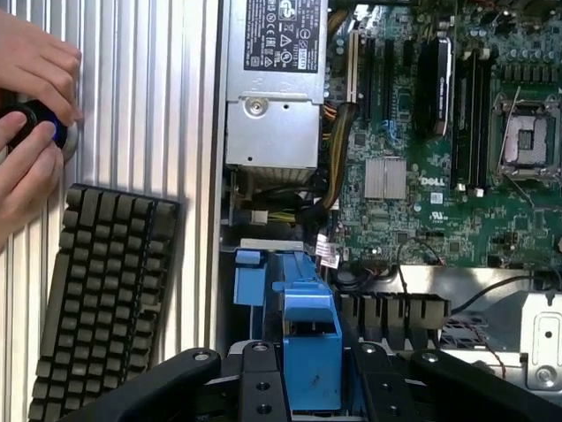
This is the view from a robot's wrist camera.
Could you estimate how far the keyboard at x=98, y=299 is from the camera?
0.375 m
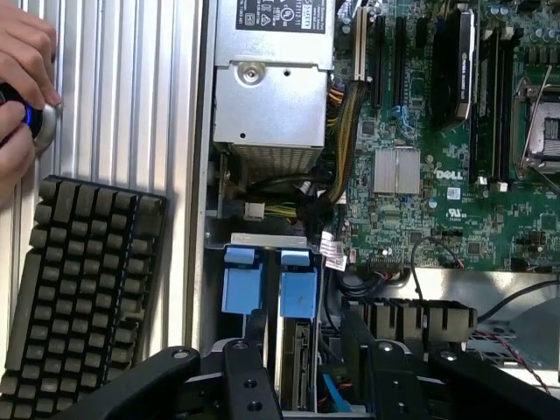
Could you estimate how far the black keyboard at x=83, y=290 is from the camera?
0.328 m
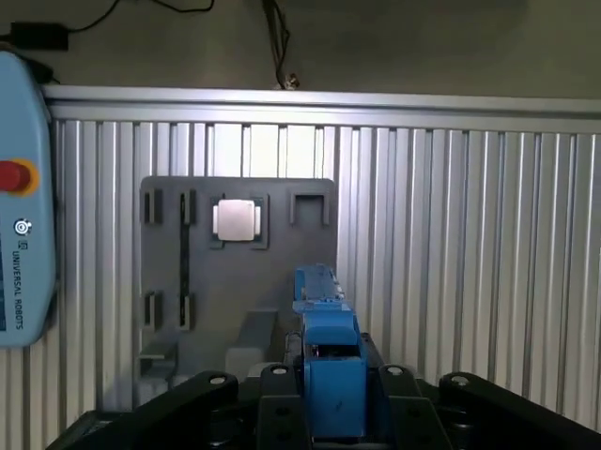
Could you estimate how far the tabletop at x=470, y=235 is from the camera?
0.402 m
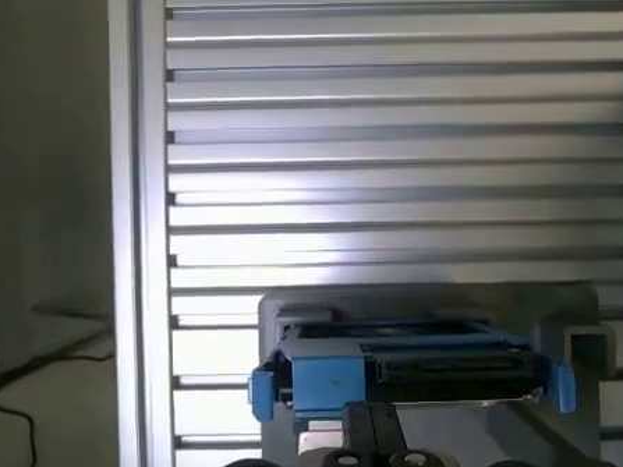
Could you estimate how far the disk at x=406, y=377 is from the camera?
0.197 m
